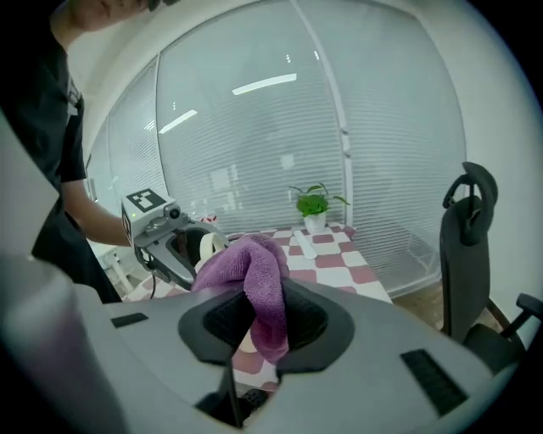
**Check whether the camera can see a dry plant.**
No

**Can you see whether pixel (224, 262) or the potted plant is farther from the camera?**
The potted plant

